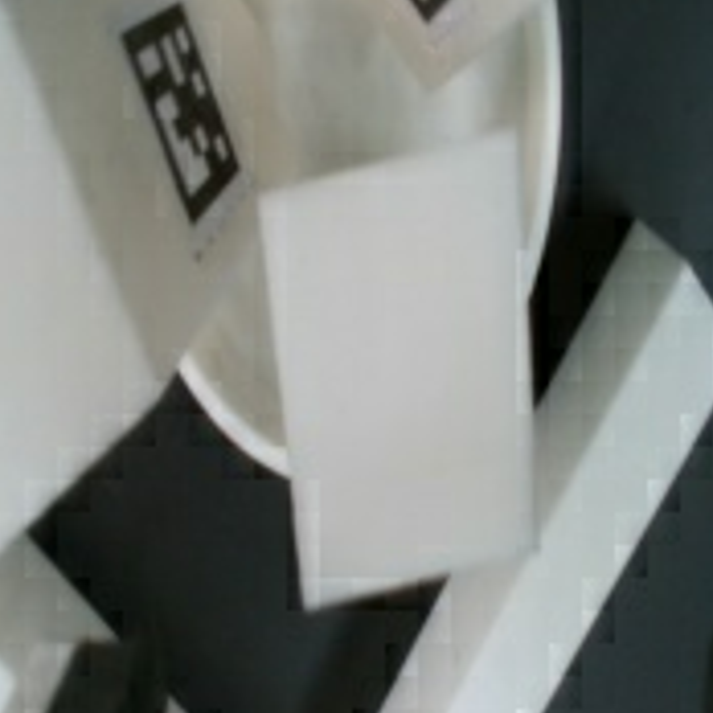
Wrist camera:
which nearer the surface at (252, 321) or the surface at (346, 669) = the surface at (252, 321)
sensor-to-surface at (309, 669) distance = 8 inches
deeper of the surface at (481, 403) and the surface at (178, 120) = the surface at (178, 120)
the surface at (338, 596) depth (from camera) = 4 inches
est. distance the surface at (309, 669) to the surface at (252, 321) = 3 inches
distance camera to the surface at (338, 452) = 4 inches
